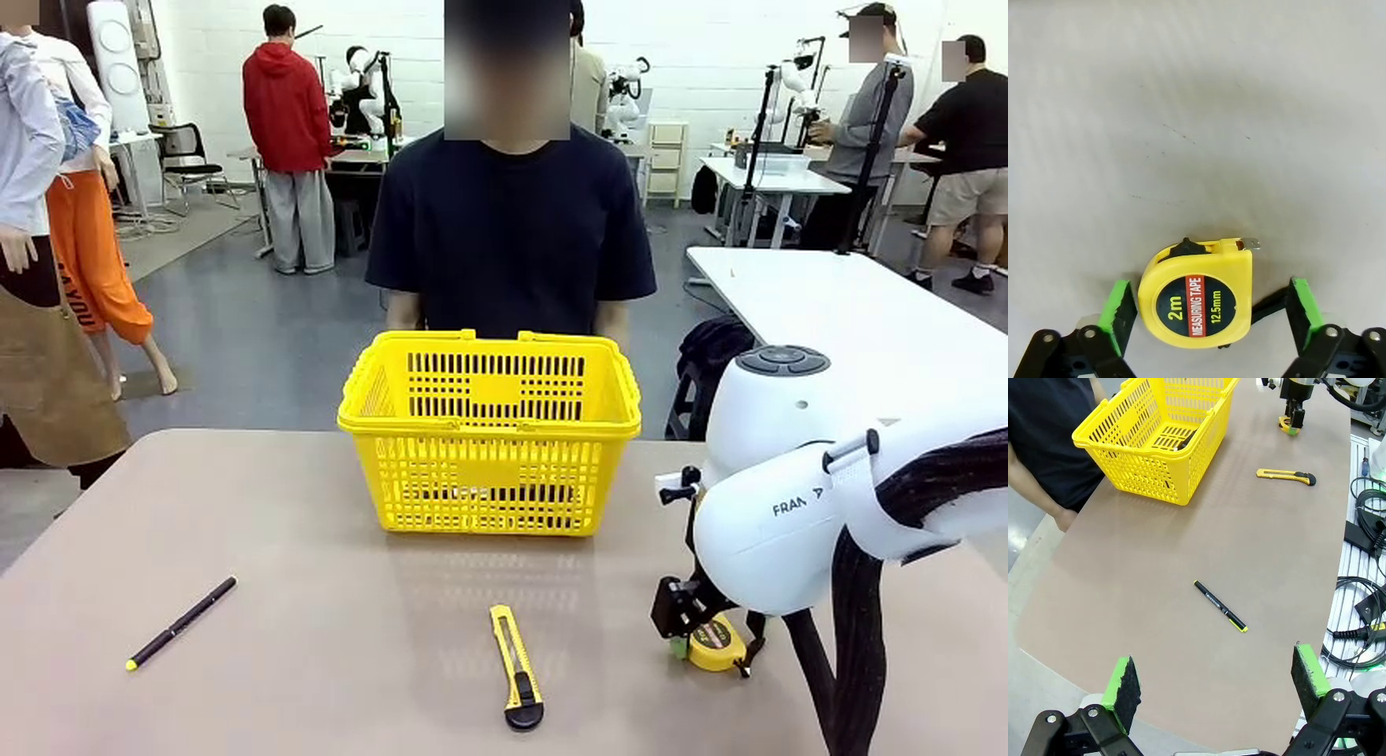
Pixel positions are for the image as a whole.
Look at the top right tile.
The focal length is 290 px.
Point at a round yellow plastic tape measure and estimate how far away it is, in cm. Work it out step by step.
Location: (1197, 300)
Edges: (1139, 293), (1251, 293)
Size in the image = 1251 - 1139 = 112 px
Real size: about 5.4 cm
Depth = focal length * real size / size in the image = 290 * 5.4 / 112 = 14.0 cm
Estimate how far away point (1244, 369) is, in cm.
17.7
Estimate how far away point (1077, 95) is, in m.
0.123
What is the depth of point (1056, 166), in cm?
13.2
